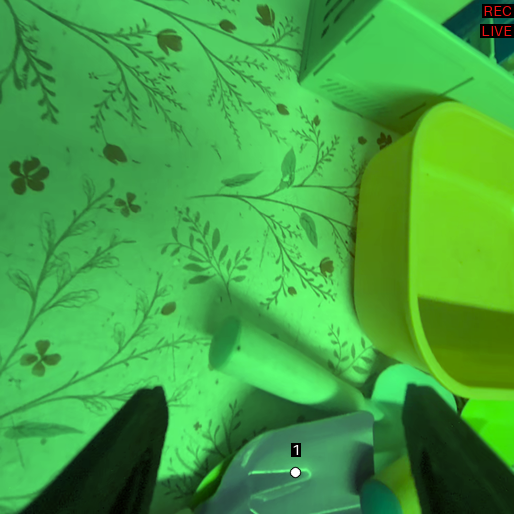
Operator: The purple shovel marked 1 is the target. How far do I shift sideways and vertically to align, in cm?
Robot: 0.8 right; 10.9 down
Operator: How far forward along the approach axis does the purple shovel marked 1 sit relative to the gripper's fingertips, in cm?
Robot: 4.0
